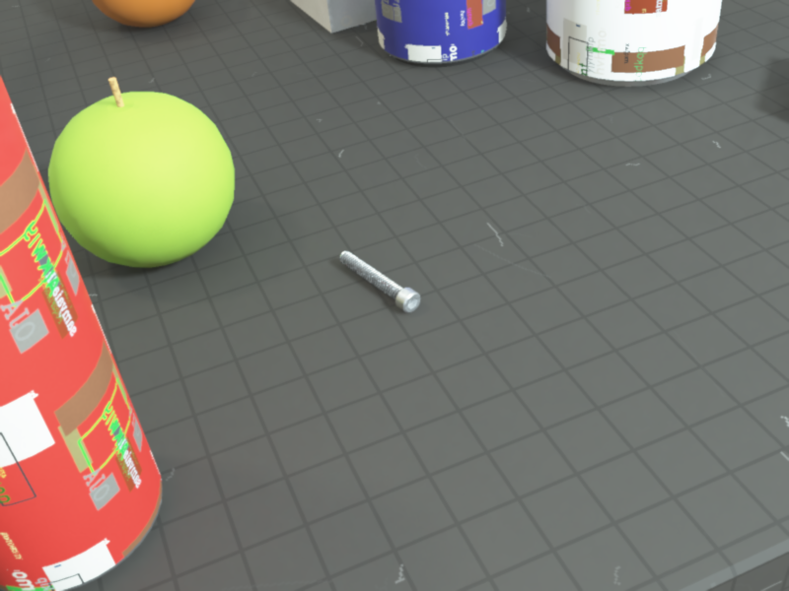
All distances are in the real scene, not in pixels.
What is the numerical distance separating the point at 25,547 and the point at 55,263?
7.4cm

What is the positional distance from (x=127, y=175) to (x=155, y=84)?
7.19 inches

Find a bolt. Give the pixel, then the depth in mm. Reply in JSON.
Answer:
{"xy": [386, 285], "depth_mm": 316}

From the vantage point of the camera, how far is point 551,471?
0.833 feet

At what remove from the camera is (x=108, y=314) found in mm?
327

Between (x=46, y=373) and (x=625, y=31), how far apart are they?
0.978 ft

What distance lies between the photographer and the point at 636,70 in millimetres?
409

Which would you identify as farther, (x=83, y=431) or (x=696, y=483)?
(x=696, y=483)

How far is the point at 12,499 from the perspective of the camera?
210 millimetres

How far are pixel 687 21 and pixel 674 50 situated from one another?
0.044 ft

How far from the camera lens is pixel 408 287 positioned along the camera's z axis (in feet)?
1.058

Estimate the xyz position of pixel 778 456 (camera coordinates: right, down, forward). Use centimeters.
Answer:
(10.6, 4.4, 25.0)

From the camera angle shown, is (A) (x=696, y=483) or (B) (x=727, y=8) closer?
(A) (x=696, y=483)

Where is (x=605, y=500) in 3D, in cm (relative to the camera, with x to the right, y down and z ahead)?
(5.7, 5.5, 24.5)

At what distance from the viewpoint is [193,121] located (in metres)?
0.322

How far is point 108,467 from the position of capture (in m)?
0.224

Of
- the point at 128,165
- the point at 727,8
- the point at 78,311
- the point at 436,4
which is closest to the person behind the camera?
the point at 78,311

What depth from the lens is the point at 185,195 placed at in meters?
0.313
